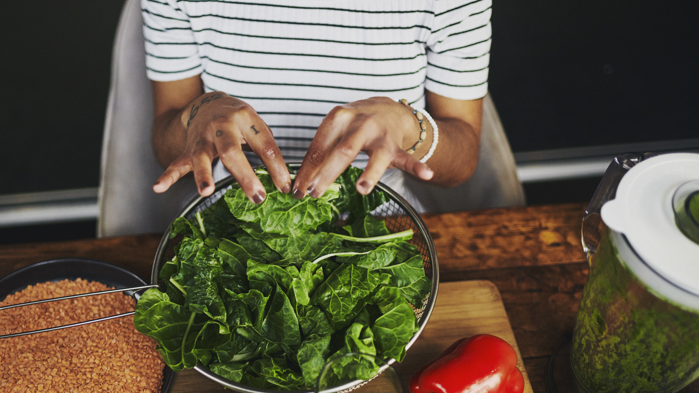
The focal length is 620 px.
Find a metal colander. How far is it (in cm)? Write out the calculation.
Location: (394, 223)
Endpoints: (153, 282), (437, 258)
Span in pixels = sqrt((437 - 153)^2 + (282 - 258)^2) = 285 px
Actual span: about 25.7 cm
Distance = focal length * actual span / span in pixels = 620 * 25.7 / 285 = 55.9 cm
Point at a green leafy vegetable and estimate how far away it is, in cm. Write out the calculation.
Location: (286, 287)
Endpoints: (137, 307), (423, 269)
Span in pixels = sqrt((423 - 137)^2 + (307 - 269)^2) = 289 px
Actual span: about 23.9 cm
Distance = focal length * actual span / span in pixels = 620 * 23.9 / 289 = 51.3 cm
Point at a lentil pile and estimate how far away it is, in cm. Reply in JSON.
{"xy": [54, 375], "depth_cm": 52.7}
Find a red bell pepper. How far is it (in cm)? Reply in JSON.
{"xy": [469, 390], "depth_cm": 50.0}
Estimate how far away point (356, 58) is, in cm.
64.9
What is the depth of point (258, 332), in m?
0.504
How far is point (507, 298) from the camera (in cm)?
60.5
